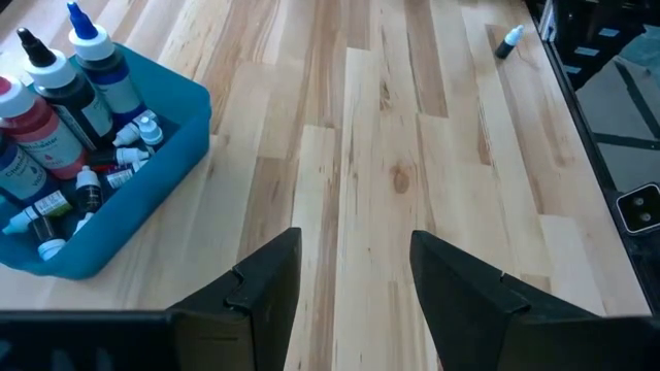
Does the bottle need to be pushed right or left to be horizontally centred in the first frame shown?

right

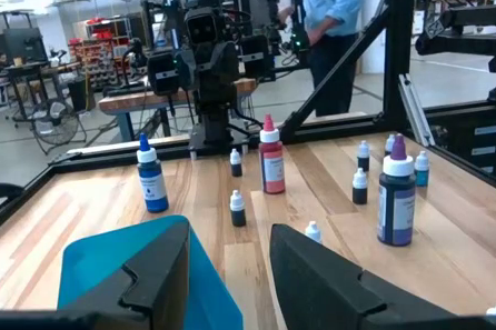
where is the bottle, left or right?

right

